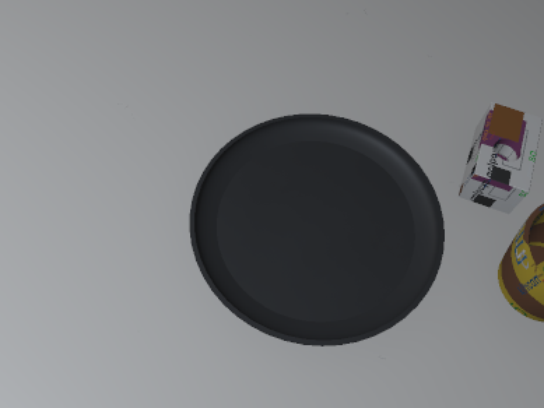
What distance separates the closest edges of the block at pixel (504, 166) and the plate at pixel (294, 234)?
0.03 meters
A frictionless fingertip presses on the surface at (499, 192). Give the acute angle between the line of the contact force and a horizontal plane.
0 deg
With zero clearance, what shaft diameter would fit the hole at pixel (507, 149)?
0.02 meters
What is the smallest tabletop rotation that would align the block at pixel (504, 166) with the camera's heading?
18 deg
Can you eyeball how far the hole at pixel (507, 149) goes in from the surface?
0.02 meters
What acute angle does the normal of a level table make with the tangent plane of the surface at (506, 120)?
90 deg
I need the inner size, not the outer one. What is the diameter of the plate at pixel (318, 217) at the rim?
0.20 meters
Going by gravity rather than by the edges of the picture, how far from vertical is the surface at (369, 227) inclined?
90 deg
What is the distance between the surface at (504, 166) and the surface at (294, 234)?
0.18 meters
